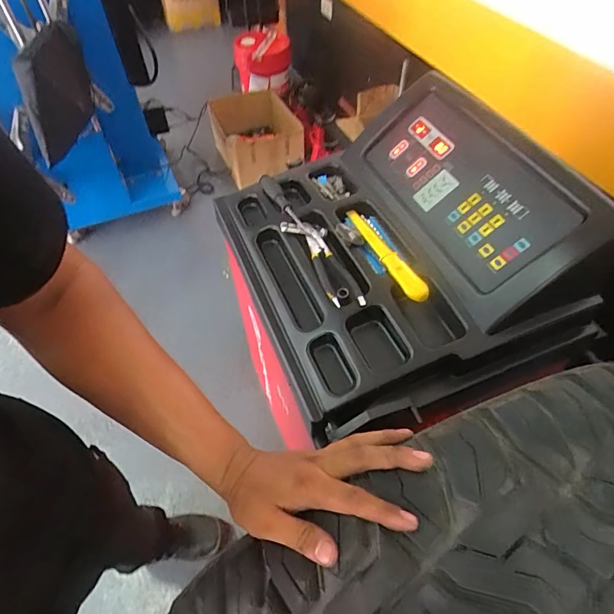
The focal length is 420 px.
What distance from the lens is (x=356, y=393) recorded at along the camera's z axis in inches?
24.72

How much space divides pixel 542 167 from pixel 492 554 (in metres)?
0.587

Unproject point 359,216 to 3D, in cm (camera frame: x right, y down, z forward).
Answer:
(10.2, -17.6, 82.4)

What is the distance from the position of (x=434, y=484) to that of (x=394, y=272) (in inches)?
16.47

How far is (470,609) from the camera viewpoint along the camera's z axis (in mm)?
290

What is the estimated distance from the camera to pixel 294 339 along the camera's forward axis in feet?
2.283

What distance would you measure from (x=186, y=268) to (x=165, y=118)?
33.73 inches

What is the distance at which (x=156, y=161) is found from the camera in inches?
76.03

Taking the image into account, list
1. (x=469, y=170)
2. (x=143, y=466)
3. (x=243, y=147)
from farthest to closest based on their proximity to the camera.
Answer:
1. (x=243, y=147)
2. (x=143, y=466)
3. (x=469, y=170)

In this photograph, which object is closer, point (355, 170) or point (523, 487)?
point (523, 487)

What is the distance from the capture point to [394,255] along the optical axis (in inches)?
28.15

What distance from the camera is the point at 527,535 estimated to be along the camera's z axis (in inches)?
11.99

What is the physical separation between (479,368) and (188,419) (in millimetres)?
463

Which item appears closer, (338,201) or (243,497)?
(243,497)

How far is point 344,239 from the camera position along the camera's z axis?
752 mm

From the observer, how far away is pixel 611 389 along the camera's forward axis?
0.380m

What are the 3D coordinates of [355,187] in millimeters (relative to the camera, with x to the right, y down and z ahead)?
(98, -242, 858)

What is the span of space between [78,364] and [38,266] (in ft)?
0.277

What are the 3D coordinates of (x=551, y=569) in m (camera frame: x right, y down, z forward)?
(0.167, 0.180, 0.290)

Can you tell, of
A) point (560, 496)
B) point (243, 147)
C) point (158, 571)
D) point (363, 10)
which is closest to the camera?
point (560, 496)

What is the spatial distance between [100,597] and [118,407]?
106.8 centimetres

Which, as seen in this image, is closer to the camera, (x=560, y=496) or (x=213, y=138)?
(x=560, y=496)

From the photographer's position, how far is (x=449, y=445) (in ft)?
1.144
